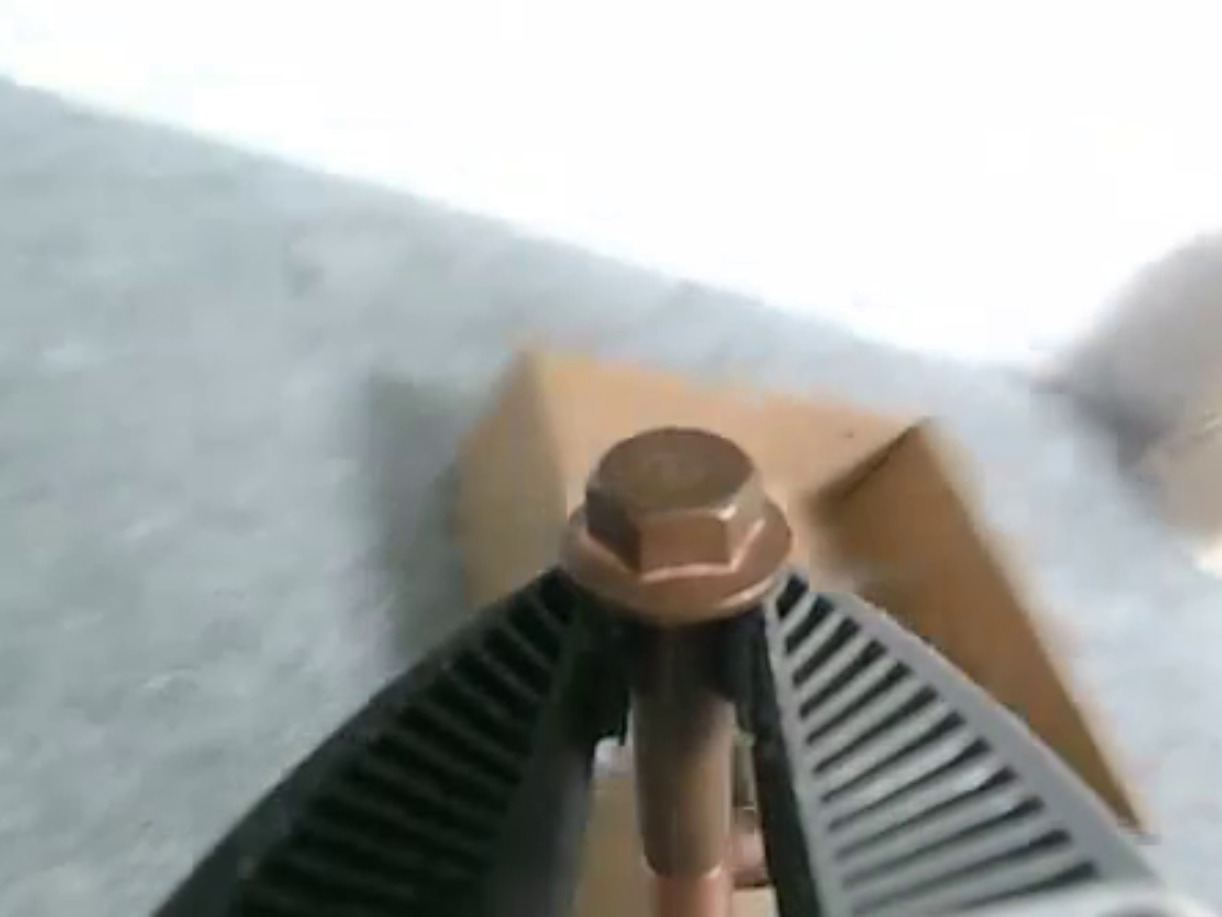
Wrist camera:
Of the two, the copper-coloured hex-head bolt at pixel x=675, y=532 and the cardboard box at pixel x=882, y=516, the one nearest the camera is the copper-coloured hex-head bolt.
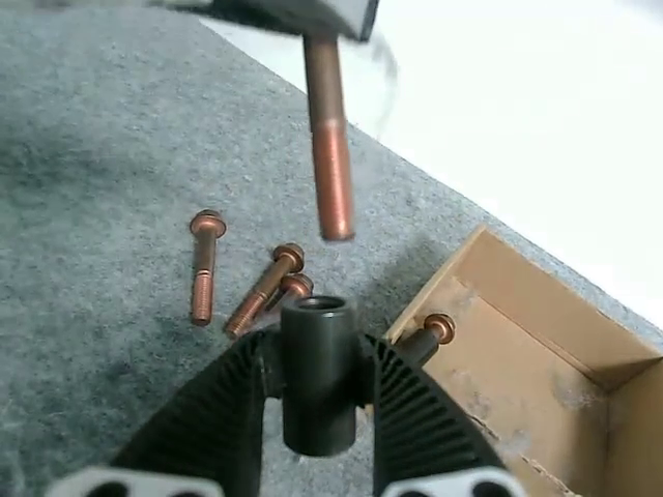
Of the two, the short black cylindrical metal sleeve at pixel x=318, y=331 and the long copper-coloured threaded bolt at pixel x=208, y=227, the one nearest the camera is the short black cylindrical metal sleeve.
